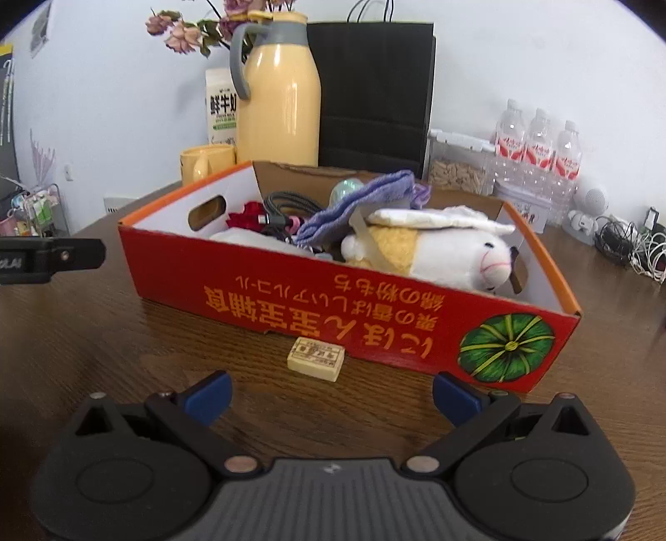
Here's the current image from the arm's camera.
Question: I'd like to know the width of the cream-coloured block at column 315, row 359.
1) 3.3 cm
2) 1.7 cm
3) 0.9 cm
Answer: 1

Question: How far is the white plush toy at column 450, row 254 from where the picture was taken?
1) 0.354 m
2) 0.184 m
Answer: 2

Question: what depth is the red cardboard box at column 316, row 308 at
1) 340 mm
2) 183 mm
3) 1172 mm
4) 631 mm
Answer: 2

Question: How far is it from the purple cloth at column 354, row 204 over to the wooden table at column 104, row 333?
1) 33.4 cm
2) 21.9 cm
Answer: 2

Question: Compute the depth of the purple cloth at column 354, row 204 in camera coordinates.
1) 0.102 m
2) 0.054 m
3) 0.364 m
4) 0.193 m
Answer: 4

